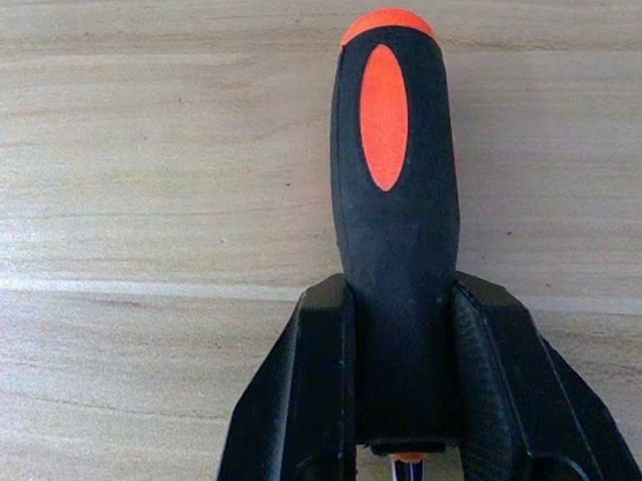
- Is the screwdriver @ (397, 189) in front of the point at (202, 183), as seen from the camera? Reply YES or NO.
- YES.
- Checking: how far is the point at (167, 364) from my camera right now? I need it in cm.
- Around 11.0 cm.
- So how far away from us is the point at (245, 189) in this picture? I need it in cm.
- Around 12.7 cm.
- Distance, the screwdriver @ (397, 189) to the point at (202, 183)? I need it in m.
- Around 0.057 m.
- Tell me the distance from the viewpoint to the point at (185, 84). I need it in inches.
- Around 5.7 in.
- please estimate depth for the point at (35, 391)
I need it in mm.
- Around 112 mm.
